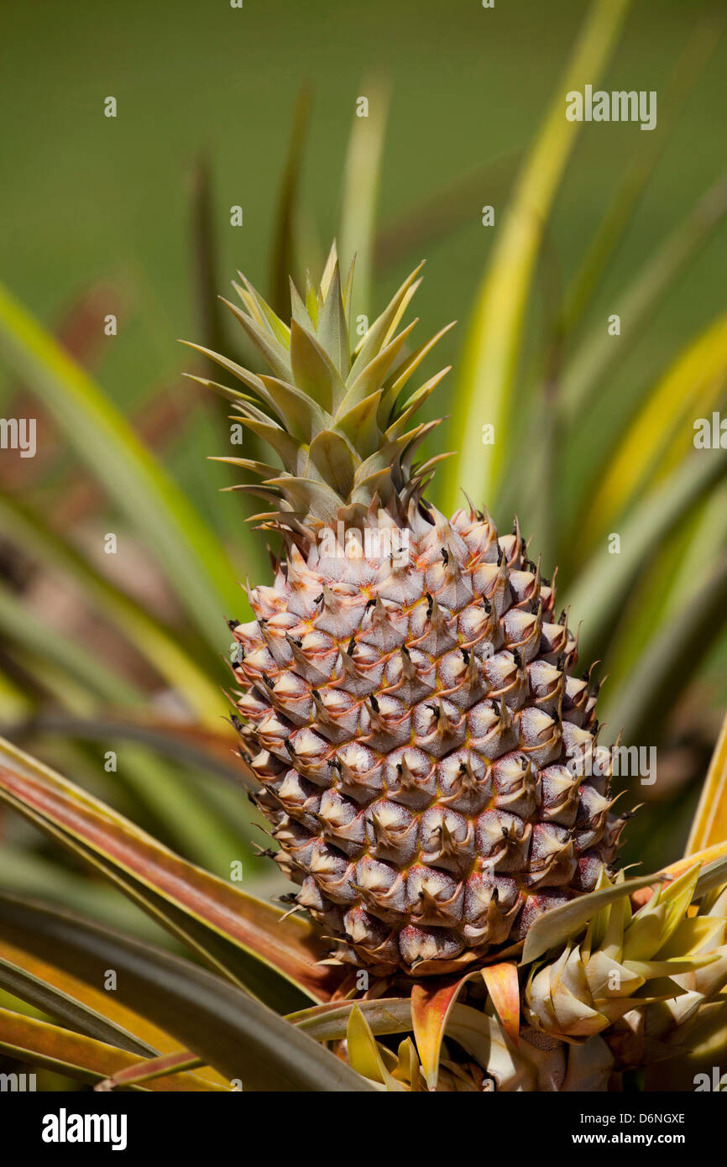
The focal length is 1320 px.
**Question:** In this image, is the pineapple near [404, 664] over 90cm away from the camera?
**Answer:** no

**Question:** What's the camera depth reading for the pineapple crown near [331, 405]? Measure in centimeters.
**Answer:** 40.4

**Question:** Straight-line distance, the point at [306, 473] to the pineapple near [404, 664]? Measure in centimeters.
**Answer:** 7.2

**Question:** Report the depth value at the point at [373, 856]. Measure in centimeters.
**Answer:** 37.4

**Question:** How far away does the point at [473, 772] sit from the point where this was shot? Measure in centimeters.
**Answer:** 37.0

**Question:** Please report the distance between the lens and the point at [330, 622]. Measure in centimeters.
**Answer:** 37.9

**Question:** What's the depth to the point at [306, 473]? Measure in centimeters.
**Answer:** 40.4

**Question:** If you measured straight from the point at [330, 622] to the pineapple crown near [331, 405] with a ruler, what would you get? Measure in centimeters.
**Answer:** 7.0

